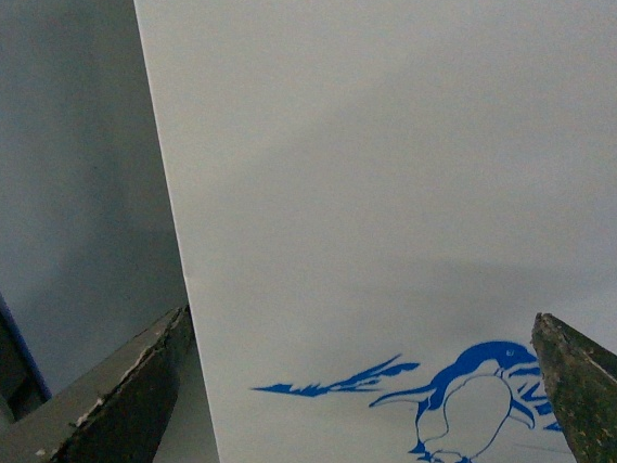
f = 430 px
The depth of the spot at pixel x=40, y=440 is 6.1 centimeters.
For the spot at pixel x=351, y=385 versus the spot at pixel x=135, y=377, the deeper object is the spot at pixel x=351, y=385.
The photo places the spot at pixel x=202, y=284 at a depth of 24.9 centimeters.
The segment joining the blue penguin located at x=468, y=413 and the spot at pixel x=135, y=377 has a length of 25.0 centimeters.
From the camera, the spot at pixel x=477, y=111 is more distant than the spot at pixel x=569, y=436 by 9.1 centimeters.
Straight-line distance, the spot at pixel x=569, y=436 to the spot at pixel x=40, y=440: 9.4 centimeters.
